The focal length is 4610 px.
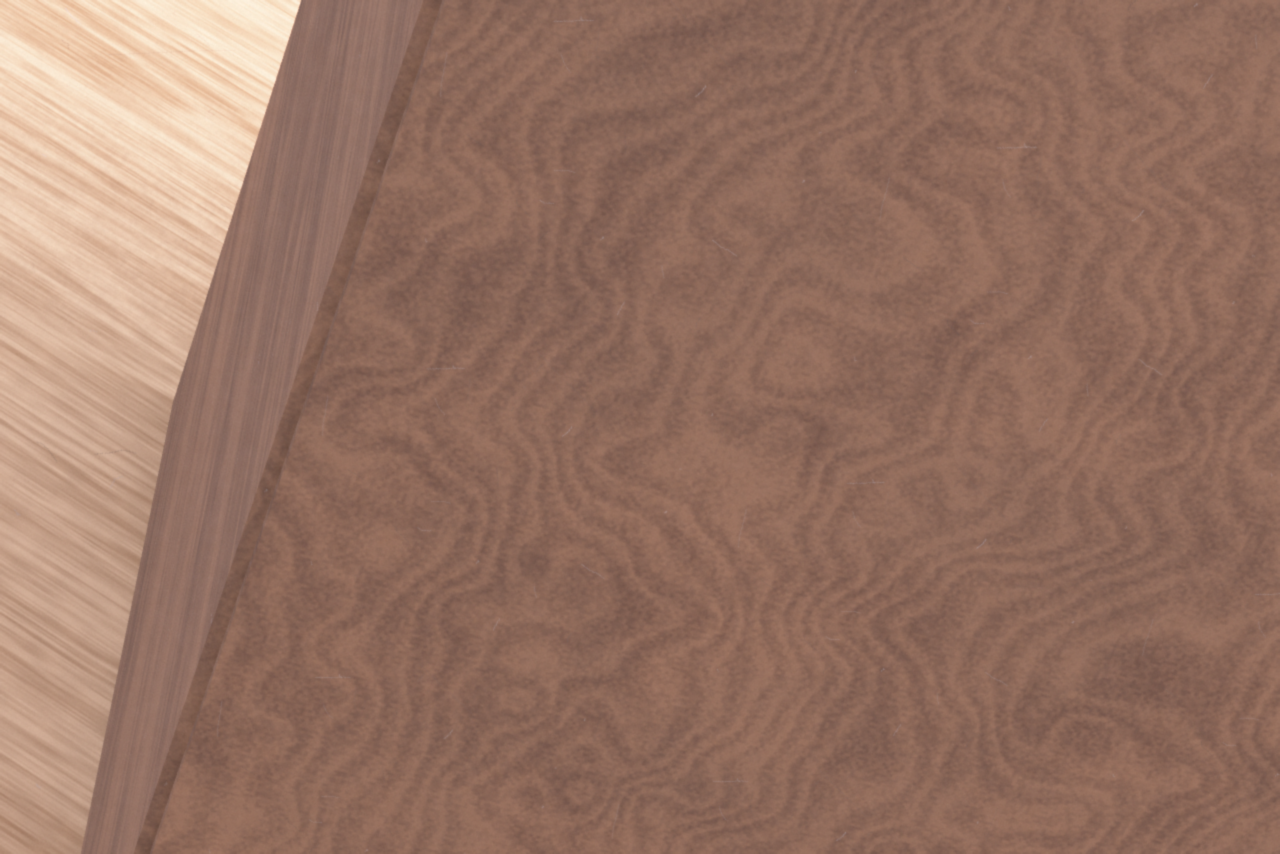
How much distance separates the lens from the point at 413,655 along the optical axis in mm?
994

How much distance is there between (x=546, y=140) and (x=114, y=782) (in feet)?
1.077

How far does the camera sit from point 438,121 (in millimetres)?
905

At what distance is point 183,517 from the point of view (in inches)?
46.80

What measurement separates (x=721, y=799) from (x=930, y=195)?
0.171 meters

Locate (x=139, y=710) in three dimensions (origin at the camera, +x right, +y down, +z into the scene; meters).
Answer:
(-0.125, 0.071, 1.155)

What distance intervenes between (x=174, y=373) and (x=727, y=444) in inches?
18.49

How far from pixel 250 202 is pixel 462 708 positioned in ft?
0.985

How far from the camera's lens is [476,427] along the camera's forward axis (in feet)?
3.127

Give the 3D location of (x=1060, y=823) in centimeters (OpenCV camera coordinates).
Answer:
(9.3, 8.7, 101.6)

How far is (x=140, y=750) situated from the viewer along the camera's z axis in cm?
111.2

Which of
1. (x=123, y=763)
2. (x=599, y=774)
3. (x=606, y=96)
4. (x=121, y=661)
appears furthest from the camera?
(x=121, y=661)

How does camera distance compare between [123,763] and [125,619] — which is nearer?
[123,763]

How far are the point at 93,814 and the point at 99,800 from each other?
11 millimetres

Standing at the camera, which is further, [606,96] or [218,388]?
[218,388]

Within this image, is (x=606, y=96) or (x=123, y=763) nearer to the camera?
(x=606, y=96)

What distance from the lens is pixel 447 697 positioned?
1002 millimetres

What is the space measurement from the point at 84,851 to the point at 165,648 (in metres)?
0.120

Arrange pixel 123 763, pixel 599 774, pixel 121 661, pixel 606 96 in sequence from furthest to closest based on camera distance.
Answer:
pixel 121 661 > pixel 123 763 > pixel 599 774 > pixel 606 96

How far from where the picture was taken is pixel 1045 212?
91.1cm

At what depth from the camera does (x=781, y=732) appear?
1003 mm

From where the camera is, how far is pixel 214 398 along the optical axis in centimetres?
119.4

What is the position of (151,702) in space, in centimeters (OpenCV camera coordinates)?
(-11.9, 6.7, 112.0)
